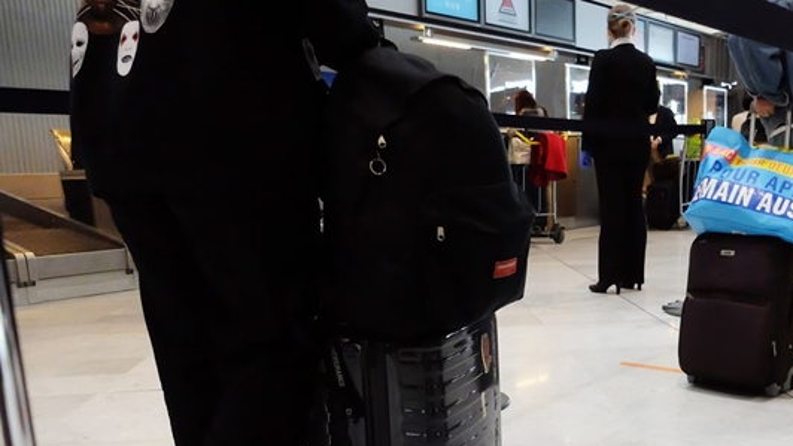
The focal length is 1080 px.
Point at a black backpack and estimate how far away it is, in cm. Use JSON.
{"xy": [416, 205], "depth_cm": 180.0}
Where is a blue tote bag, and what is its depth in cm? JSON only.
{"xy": [765, 188], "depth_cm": 298.4}
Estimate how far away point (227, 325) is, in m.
1.879
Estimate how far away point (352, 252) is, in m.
1.843
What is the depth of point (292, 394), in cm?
191.0
